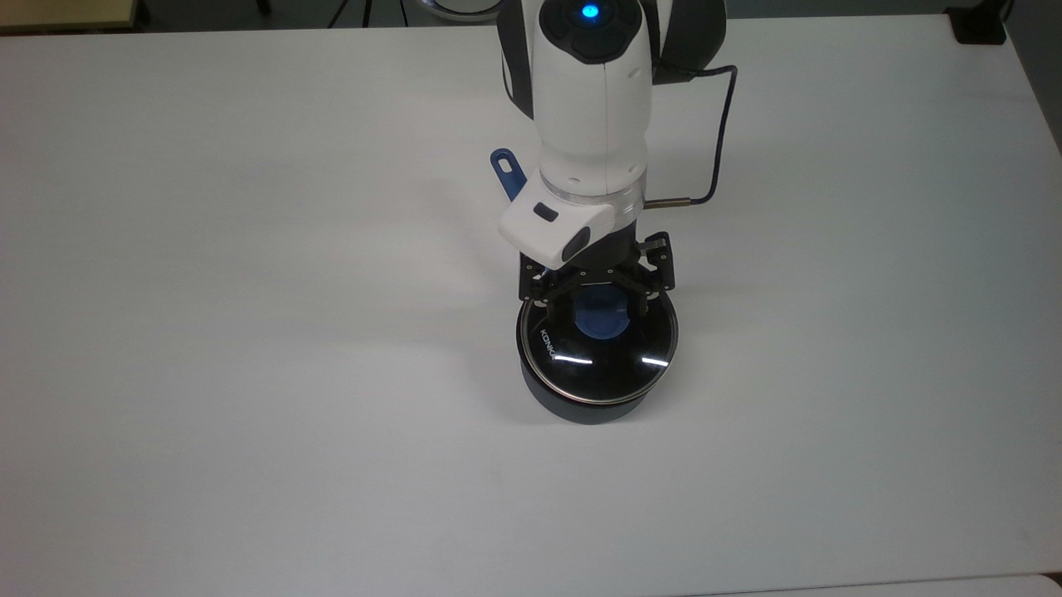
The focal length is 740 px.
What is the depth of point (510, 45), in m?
0.556
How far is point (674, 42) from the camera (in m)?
0.567
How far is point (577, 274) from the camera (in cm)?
68.2
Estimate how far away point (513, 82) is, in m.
0.564
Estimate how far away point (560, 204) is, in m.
0.578
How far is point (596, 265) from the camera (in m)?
0.643
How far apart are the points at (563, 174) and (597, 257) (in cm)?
10.0
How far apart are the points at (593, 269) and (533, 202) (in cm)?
9.5
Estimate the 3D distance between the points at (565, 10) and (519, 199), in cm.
15.6
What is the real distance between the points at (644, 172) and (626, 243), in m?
0.079
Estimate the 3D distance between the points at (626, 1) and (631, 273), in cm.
28.3
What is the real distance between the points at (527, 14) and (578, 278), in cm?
24.1
